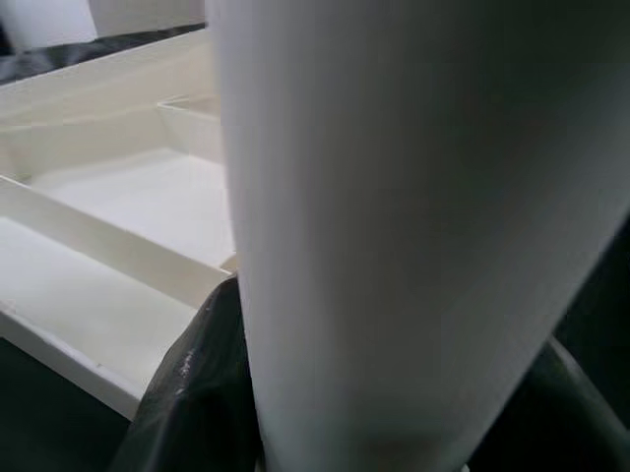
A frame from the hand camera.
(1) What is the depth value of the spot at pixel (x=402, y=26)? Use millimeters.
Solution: 36 mm
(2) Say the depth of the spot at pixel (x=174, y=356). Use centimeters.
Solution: 6.2 cm
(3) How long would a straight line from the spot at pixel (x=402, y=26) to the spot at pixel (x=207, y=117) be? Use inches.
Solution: 9.9 in
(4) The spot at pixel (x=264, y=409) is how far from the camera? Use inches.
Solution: 2.3 in
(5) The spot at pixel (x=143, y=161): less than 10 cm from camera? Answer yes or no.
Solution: No
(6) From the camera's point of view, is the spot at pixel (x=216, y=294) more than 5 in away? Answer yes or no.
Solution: No
